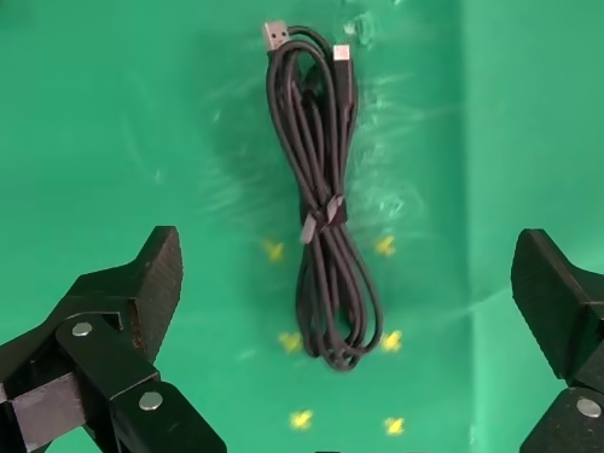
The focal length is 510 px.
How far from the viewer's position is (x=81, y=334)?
0.105 metres

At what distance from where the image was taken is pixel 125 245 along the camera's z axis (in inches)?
11.84

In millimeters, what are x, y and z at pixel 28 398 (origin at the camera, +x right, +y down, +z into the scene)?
(-50, 31, 98)

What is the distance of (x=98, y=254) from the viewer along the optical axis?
304 mm

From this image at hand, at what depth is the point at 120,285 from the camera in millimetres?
124

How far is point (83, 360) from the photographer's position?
0.320ft

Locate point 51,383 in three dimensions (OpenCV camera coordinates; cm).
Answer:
(-4.7, 2.9, 10.1)

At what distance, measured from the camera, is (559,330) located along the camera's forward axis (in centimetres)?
12.7

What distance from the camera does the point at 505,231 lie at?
0.884ft

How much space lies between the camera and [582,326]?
11.8 centimetres
